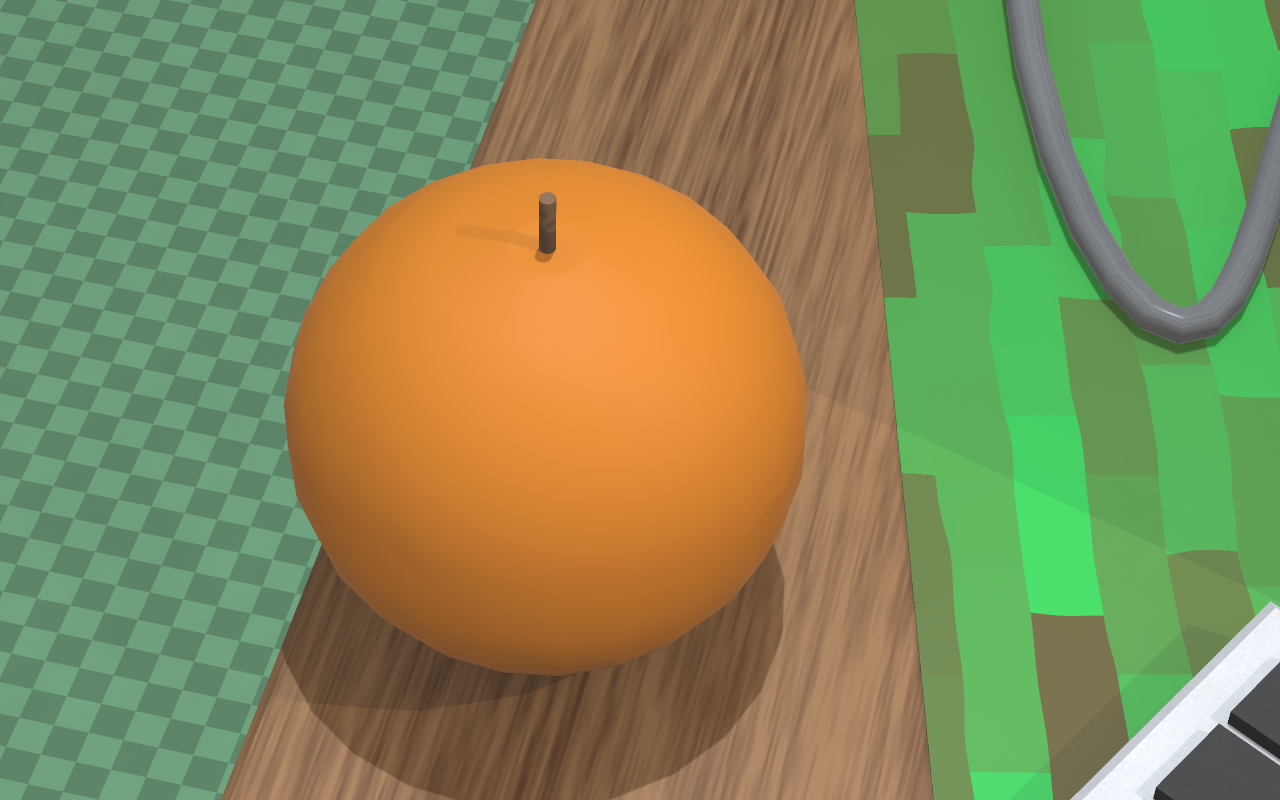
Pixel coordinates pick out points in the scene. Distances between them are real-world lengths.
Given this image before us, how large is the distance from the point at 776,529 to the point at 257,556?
112.6 cm

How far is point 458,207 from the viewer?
46.6cm

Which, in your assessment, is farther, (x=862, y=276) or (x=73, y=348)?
(x=73, y=348)

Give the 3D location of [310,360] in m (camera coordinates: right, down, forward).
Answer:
(-0.049, -0.006, 0.468)

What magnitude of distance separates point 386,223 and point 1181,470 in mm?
147

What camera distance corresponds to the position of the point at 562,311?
1.481ft

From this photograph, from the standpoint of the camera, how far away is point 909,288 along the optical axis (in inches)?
21.90

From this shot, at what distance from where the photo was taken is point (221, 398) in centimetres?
165.0

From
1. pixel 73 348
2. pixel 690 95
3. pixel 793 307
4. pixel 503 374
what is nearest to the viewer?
pixel 503 374

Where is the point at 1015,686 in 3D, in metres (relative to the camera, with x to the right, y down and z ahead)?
(0.060, 0.046, 0.499)

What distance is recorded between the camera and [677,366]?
1.484 feet

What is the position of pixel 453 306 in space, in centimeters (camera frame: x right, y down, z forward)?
(-2.7, -1.4, 45.3)

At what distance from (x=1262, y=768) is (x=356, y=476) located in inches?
5.58

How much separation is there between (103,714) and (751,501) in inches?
43.11

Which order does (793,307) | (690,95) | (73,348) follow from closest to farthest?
(793,307) → (690,95) → (73,348)

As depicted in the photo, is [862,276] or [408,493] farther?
[862,276]

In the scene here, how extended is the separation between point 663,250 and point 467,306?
3.1 centimetres

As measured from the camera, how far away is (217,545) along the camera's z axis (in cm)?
158.5

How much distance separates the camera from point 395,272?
0.461 meters

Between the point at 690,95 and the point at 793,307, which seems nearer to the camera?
the point at 793,307

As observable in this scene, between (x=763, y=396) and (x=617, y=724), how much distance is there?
0.208 ft

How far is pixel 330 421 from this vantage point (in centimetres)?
46.1

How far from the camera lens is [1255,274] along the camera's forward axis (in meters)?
0.554
